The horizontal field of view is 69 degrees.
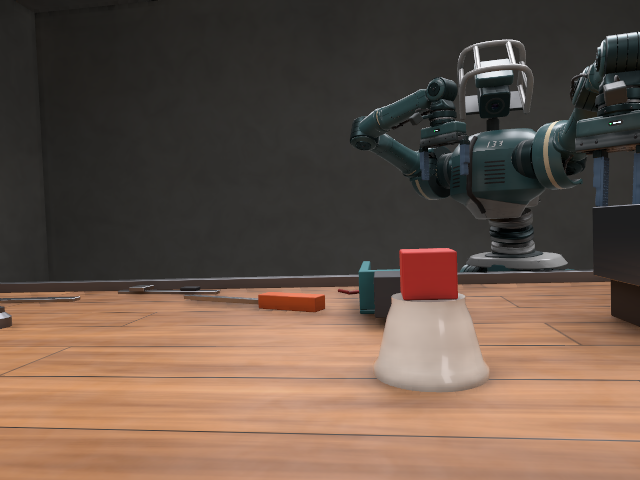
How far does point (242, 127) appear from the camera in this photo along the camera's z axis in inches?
259.85

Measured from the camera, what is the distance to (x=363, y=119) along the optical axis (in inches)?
54.63

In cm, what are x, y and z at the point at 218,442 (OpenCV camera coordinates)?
(-7.0, 14.0, 32.4)

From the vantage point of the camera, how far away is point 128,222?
6868mm

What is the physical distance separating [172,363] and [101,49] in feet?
24.858

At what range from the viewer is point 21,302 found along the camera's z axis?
3.370 ft

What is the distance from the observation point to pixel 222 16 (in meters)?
6.578

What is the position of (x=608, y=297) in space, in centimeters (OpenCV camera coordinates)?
(51.6, 10.3, 83.6)

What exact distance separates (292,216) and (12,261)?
3.861 metres

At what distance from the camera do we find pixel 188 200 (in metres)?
6.740

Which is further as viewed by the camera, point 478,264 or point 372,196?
point 372,196

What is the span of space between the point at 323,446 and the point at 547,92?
6792 mm

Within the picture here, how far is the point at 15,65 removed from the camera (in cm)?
653.4

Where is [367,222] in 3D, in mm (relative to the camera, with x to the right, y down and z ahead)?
(653, -241, 6427)

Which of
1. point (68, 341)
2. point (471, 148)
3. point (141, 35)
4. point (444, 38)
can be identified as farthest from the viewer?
point (141, 35)

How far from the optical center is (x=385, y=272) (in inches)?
28.08

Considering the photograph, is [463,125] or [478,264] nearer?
[463,125]

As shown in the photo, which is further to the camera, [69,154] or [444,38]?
[69,154]

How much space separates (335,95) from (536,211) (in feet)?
10.166

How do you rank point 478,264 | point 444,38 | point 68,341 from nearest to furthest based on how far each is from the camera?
point 68,341 → point 478,264 → point 444,38

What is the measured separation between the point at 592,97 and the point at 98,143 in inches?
281.71

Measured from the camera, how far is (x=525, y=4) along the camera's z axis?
606.8 cm

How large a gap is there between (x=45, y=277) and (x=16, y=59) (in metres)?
3.126
